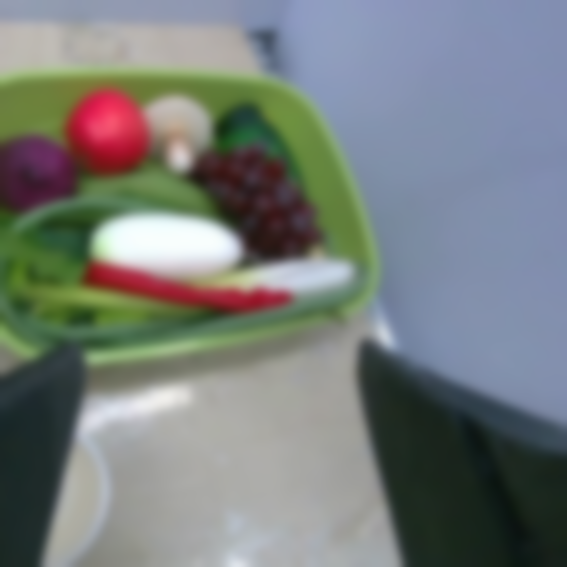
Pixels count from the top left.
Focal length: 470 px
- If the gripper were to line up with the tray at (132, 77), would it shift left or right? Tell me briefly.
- I'd say left.
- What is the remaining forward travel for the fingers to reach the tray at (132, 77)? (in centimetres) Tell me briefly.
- 36.8 centimeters.
